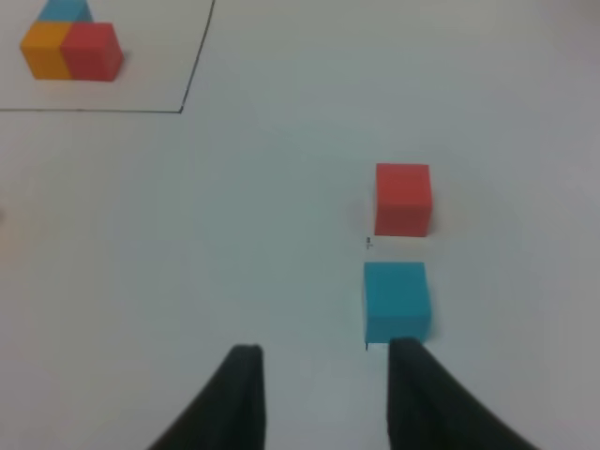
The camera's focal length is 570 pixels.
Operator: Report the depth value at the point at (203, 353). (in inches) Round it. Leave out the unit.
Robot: 15
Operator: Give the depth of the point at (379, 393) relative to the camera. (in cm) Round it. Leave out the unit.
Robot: 36
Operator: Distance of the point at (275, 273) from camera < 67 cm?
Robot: Yes.
